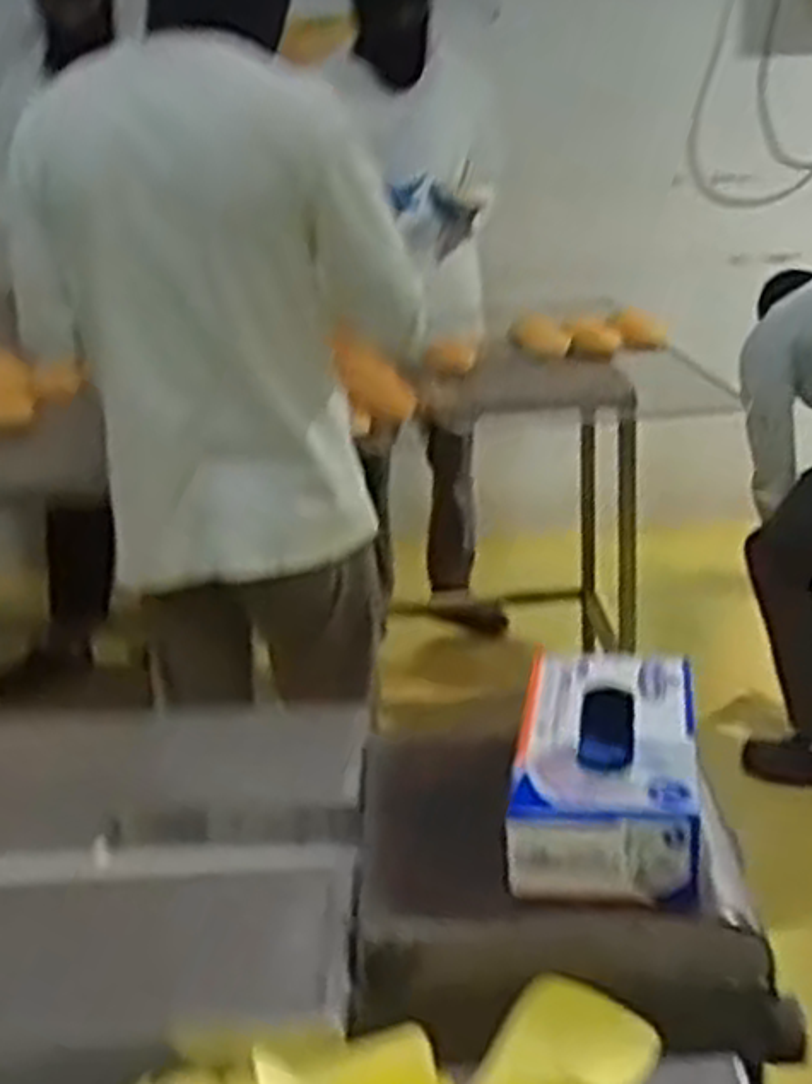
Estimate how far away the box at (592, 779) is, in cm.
93.9
